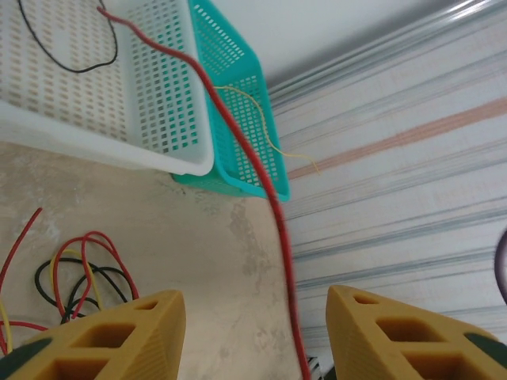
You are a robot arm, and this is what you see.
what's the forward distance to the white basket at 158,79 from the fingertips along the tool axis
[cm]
That'd be 38.1cm.
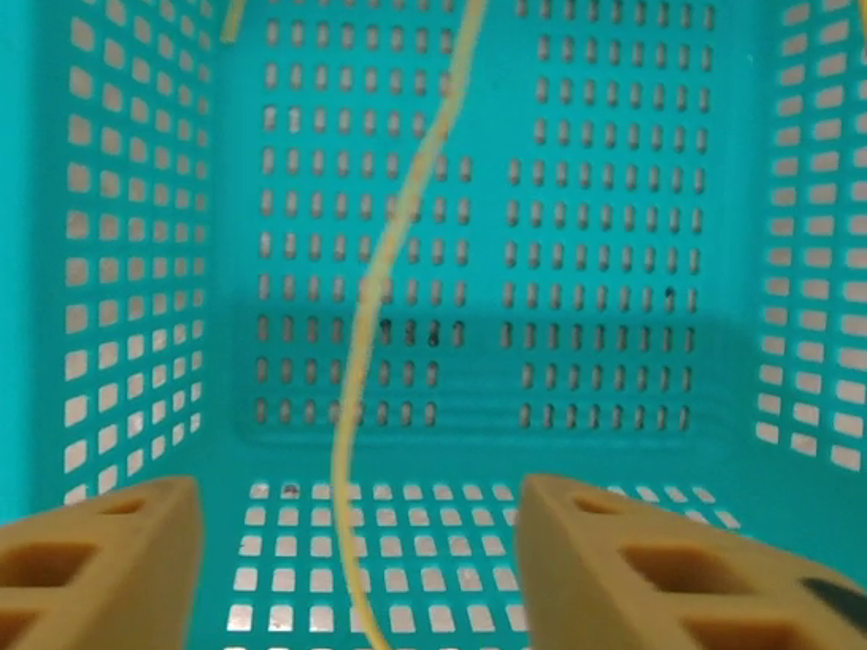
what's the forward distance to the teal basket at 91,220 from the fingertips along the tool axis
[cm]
That'd be 6.5cm.
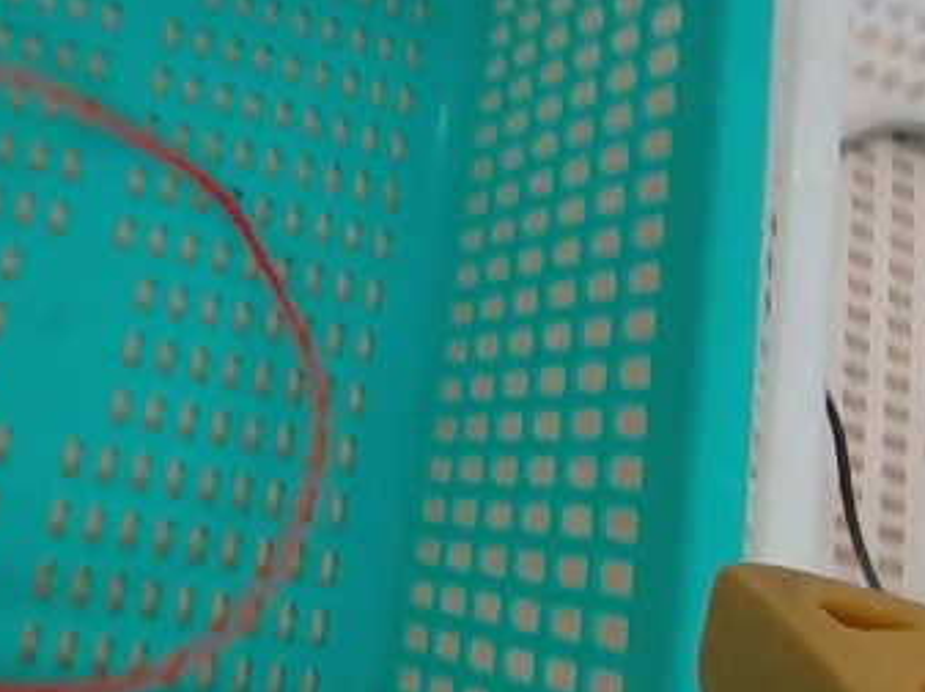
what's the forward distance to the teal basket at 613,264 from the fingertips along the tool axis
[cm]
That'd be 14.6cm.
